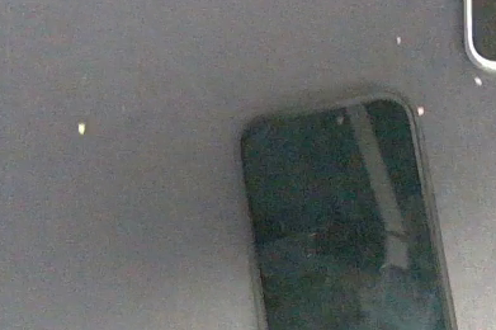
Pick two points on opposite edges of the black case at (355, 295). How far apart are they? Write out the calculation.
Actual size ≈ 7.8 cm
Edges: (258, 312), (447, 280)
Size in pixels = √((447 - 258)² + (312 - 280)²) = 192 px
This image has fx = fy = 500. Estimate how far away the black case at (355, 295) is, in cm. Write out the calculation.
Depth = focal length × actual size / size in pixels = 500 × 7.8 / 192 = 20.3 cm
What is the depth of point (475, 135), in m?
0.203
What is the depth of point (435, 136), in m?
0.205
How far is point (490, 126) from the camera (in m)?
0.202
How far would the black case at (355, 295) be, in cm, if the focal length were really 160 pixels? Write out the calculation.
Depth = focal length × actual size / size in pixels = 160 × 7.8 / 192 = 6.5 cm
